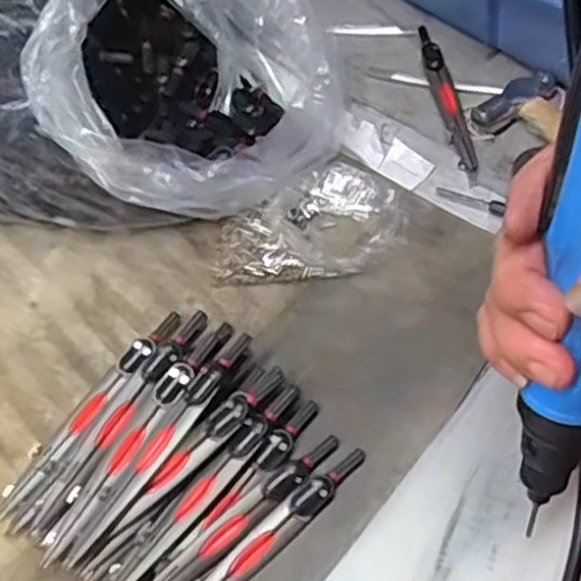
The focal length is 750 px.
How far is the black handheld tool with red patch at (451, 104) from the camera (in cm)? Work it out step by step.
Edge pixels: (417, 27), (477, 178)
Real span ≈ 10.8 cm
Span in pixels = √((477 - 417)² + (178 - 27)²) = 162 px
Depth = focal length · real span / span in pixels = 750 · 10.8 / 162 = 50.0 cm
